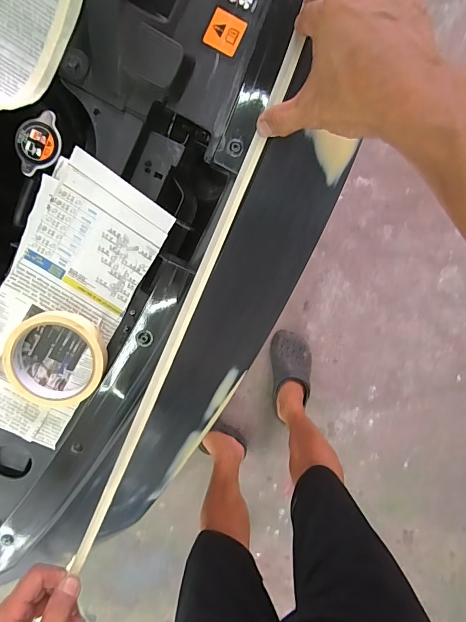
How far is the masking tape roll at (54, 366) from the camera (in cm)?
37.9
